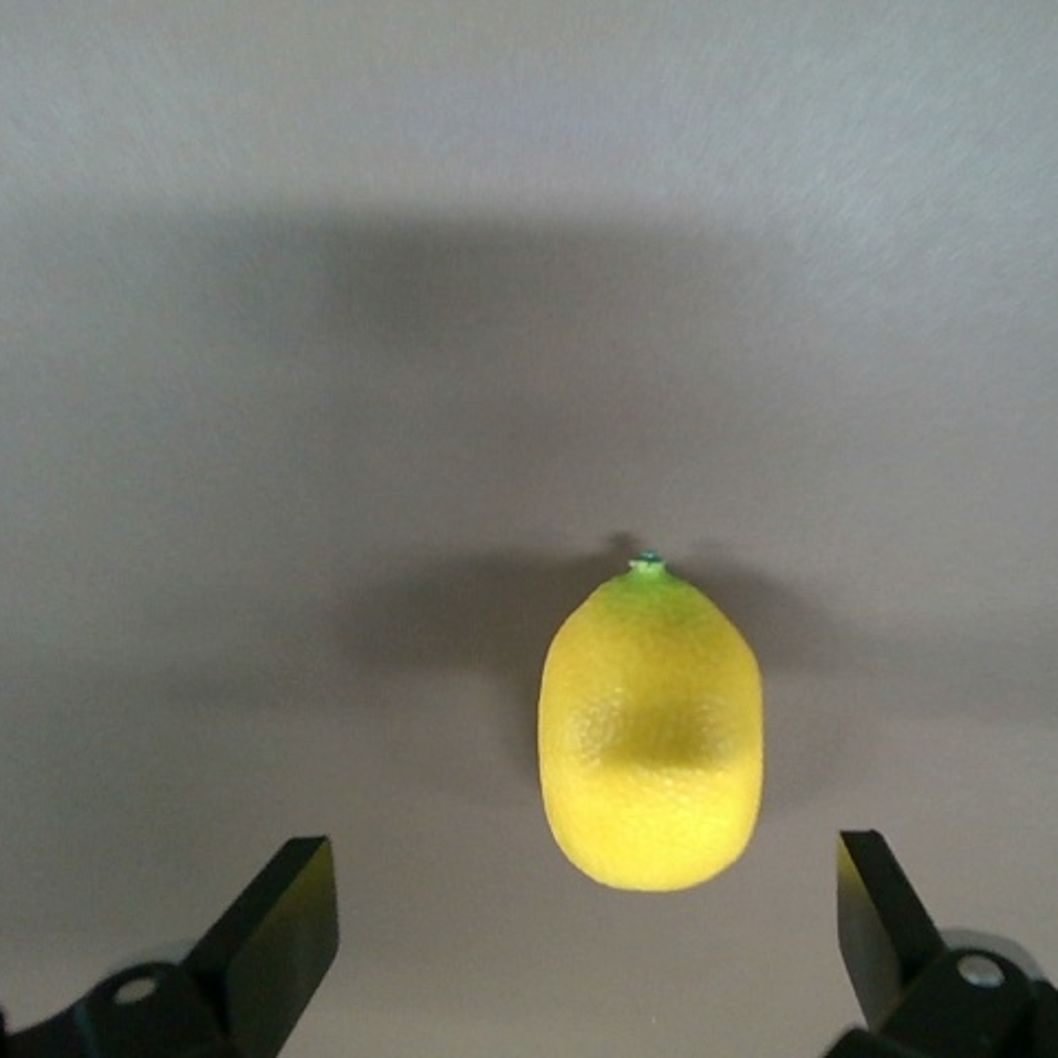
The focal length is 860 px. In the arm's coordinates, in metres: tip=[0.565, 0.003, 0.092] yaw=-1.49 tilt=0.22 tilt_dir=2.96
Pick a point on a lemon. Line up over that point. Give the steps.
Lemon: at (651, 728)
Spot straight below the gripper: (606, 730)
Gap right in the picture ≈ 0.011 m
Gap up in the picture ≈ 0.001 m
Picture right, in the arm's axes = (cos(yaw), sin(yaw)) = (cos(-1.49), sin(-1.49)) = (0.081, -0.997)
Picture up, in the arm's axes = (-sin(yaw), cos(yaw)) = (0.997, 0.081)
Move = gap right × picture right + gap up × picture up = 0.011 × (0.081, -0.997) + 0.001 × (0.997, 0.081) = (0.002, -0.011) m
New position = tip + move = (0.565, 0.003) + (0.002, -0.011) = (0.567, -0.008) m
Length of the move = √(0.002² + (-0.011)²) = 0.011 m
Lined up to begin with (within 0.02 m)? 0.011 < 0.02, so yes
